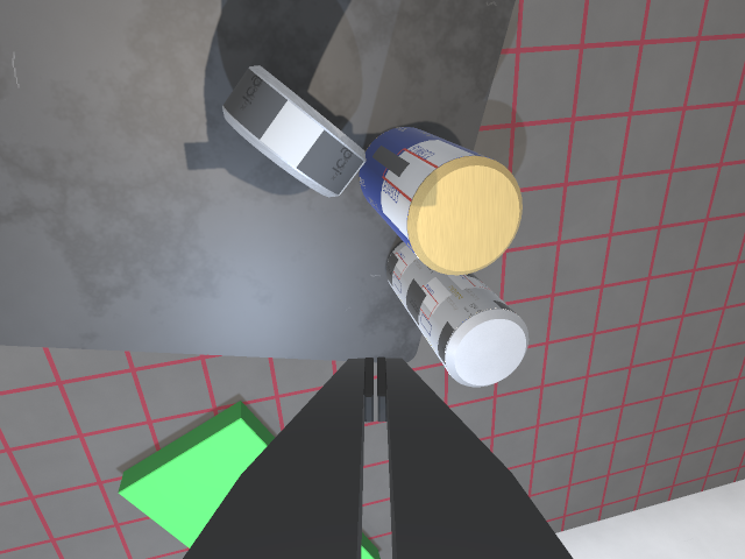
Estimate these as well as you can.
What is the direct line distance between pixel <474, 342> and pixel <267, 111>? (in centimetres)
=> 16.8 centimeters
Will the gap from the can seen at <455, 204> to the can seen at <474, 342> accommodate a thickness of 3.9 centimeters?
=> nope
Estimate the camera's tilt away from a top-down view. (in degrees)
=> 28°
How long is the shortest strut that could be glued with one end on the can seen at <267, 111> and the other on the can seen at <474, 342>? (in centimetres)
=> 7.7 centimeters
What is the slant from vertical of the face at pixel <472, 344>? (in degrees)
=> 90°
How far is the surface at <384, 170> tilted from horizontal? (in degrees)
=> 90°
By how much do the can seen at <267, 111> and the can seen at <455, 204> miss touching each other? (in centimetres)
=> 1.0 centimeters
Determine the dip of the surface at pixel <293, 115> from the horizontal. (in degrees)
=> 19°
